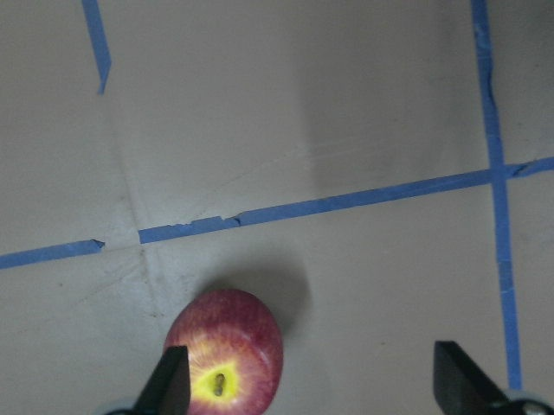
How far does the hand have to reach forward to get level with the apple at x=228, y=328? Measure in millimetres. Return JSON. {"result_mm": 68}
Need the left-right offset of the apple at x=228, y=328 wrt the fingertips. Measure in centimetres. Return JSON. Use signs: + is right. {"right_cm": -4.1}
